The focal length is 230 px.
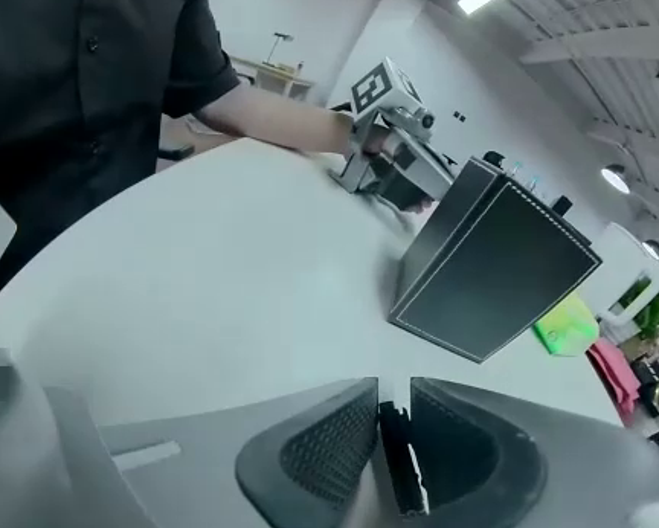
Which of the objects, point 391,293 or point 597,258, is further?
point 391,293

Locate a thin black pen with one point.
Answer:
[400,460]

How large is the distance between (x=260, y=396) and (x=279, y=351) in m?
0.025

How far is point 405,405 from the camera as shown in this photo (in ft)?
0.369

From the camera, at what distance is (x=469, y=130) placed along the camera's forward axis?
110.54 inches

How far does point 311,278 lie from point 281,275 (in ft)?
0.069

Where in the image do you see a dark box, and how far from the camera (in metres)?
(488, 263), 0.106 metres

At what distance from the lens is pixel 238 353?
0.111 metres

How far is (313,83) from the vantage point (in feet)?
9.600

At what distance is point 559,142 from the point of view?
2.299 m

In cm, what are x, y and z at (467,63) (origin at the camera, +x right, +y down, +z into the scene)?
(175.9, -293.4, 226.9)

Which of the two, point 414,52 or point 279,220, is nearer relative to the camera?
point 279,220

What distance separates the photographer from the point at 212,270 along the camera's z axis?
5.58 inches

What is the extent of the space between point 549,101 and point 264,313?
458.1 centimetres

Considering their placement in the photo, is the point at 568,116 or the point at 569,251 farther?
the point at 568,116

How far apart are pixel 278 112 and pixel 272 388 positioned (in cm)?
35.6

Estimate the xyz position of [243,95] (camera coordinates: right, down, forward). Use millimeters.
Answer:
(-145, -254, 316)

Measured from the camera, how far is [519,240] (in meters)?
0.093

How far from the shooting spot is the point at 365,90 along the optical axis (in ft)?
0.781
